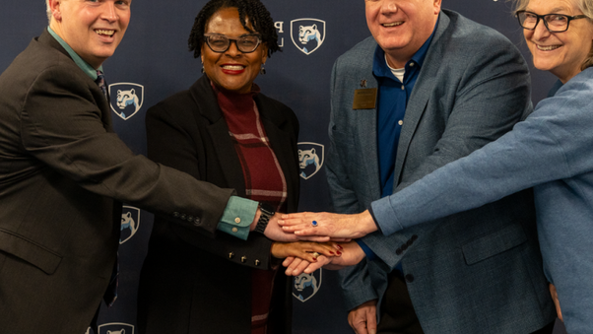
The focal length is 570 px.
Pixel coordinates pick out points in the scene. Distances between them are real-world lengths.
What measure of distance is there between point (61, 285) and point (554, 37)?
1.88 meters

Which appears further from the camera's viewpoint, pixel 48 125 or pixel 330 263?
pixel 330 263

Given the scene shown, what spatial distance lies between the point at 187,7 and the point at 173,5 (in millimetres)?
73

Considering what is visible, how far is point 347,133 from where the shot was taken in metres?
2.43

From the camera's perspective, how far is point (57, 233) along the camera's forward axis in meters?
1.98

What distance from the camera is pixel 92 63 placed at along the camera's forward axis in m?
2.26

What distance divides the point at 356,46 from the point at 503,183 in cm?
100

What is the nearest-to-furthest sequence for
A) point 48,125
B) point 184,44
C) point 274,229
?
point 48,125 → point 274,229 → point 184,44

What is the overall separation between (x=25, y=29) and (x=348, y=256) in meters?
2.10

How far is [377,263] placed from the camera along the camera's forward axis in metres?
2.33

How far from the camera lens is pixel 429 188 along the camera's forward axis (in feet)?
6.37

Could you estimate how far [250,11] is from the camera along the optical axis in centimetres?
244

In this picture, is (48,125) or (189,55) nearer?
(48,125)

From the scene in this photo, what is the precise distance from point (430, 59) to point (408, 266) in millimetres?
803

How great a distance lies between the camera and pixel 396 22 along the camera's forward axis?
221 cm

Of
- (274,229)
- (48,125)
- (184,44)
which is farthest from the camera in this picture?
(184,44)

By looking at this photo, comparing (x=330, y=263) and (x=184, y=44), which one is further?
(x=184, y=44)

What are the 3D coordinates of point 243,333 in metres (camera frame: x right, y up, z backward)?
(-0.21, -0.67, -2.31)

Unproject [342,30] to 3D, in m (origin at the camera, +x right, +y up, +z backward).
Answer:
(0.24, 0.72, -3.01)

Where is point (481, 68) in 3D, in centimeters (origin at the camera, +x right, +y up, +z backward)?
(69, 37, -213)

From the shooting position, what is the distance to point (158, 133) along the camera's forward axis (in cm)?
233

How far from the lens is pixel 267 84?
3.05 m

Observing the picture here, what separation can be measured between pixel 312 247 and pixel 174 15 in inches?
59.7
